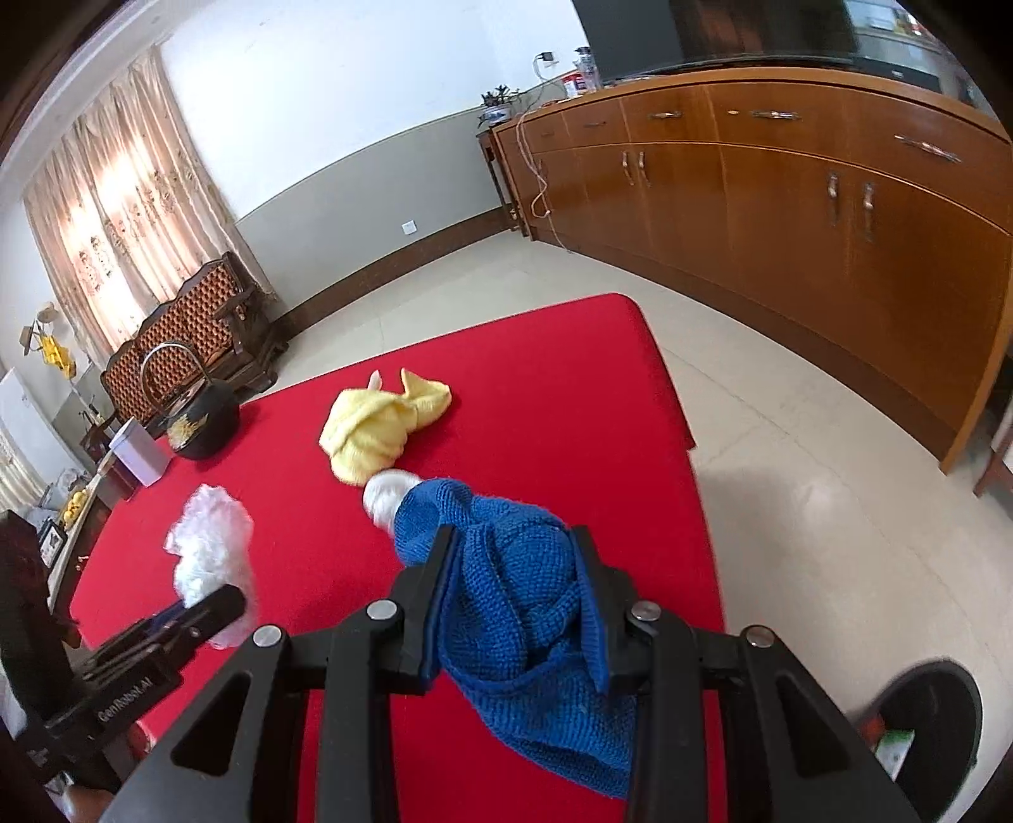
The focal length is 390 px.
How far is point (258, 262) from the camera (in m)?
2.021
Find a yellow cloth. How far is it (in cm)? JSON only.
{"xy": [380, 431], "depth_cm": 27.8}
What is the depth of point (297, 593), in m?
0.237
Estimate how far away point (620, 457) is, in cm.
23.7
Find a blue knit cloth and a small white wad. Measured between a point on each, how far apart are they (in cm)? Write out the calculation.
Blue knit cloth: at (526, 621), depth ≈ 9.9 cm
Small white wad: at (387, 494), depth ≈ 24.1 cm
Offset in the image plane ≈ 8.5 cm
Depth offset = 24.1 - 9.9 = 14.2 cm
Distance = √(offset in the image plane² + depth offset²) = √(8.5² + 14.2²) = 16.5 cm
